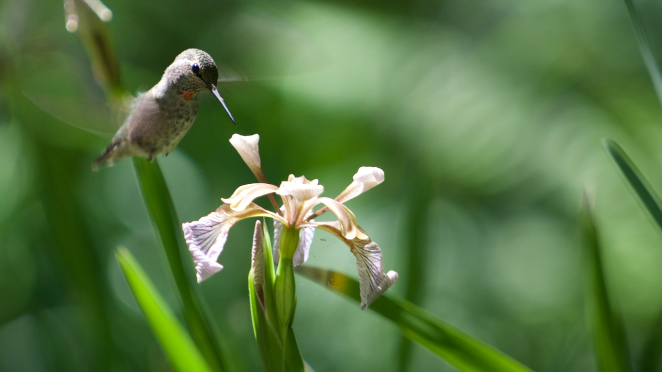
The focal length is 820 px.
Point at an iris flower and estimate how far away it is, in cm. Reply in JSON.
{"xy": [292, 218], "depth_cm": 27.3}
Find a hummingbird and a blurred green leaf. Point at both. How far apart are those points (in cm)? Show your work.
Hummingbird: pixel (165, 110), depth ~ 29.9 cm
Blurred green leaf: pixel (180, 272), depth ~ 31.7 cm
Difference across the image ~ 6.2 cm
Depth difference = 31.7 - 29.9 = 1.8 cm
Total distance = sqrt(difference across the image**2 + depth difference**2) = sqrt(6.2**2 + 1.8**2) = 6.5 cm
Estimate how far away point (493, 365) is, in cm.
29.4
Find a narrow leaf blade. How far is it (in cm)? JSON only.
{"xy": [606, 325], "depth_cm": 36.1}
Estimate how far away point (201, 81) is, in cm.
29.4
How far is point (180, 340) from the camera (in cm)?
33.7
